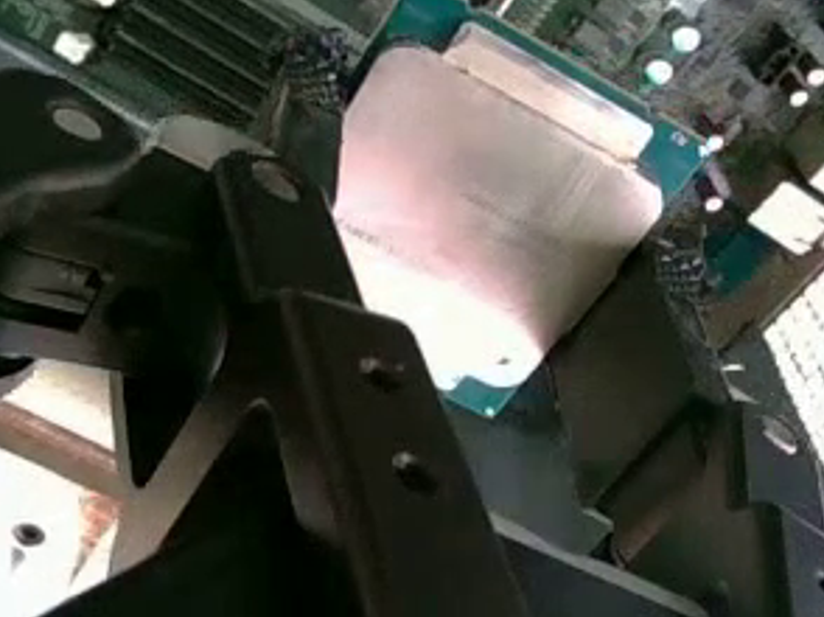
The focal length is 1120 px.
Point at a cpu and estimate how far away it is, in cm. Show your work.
Location: (491, 203)
Edge pixels: (352, 100), (597, 297)
Span in the image = sqrt((597 - 352)**2 + (297 - 100)**2) = 314 px
Actual span ~ 4.3 cm
Depth = focal length * actual span / span in the image = 1120 * 4.3 / 314 = 15.3 cm
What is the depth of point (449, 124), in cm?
14.1
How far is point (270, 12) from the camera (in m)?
0.332
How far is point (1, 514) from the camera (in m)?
0.422
